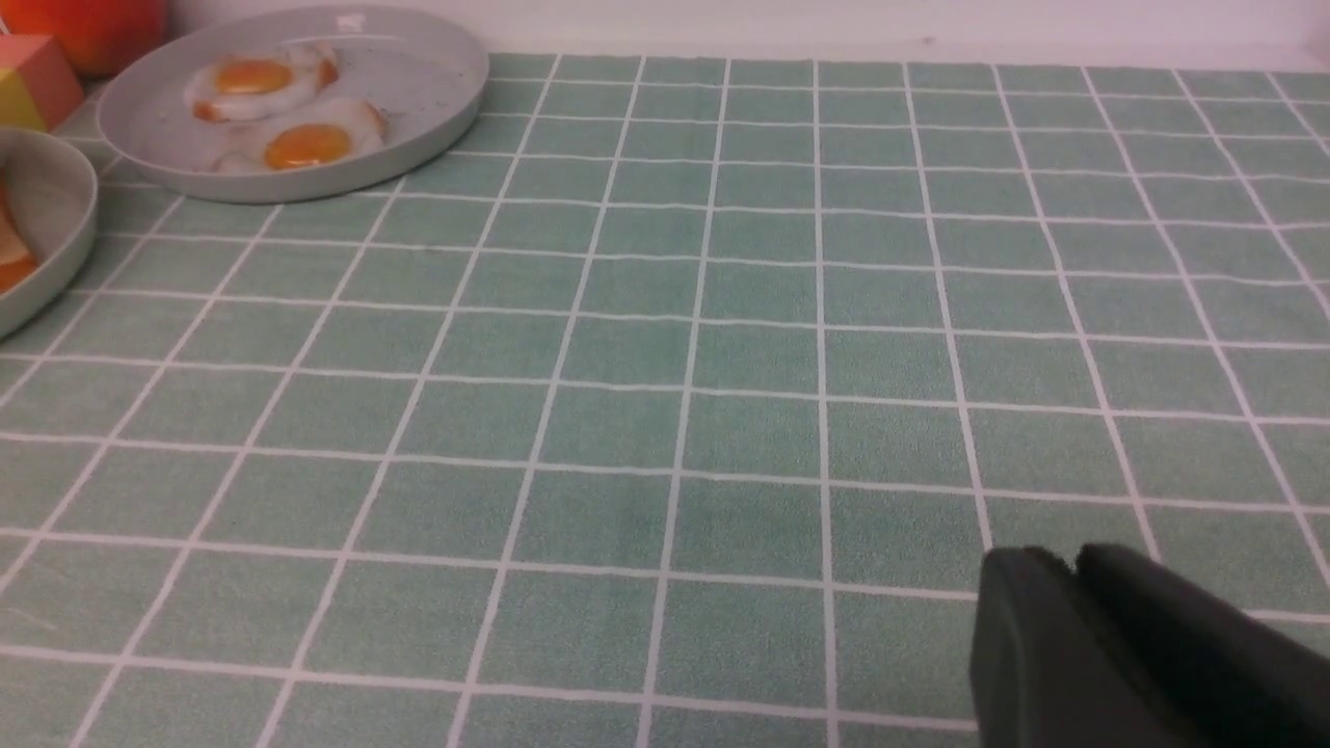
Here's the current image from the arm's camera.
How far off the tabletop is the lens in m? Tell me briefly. The camera is at 0.232m.
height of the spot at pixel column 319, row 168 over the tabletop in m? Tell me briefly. Its height is 0.018m.
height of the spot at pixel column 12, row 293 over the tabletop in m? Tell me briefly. Its height is 0.020m.
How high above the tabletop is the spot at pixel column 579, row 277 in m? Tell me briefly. It's 0.000m up.
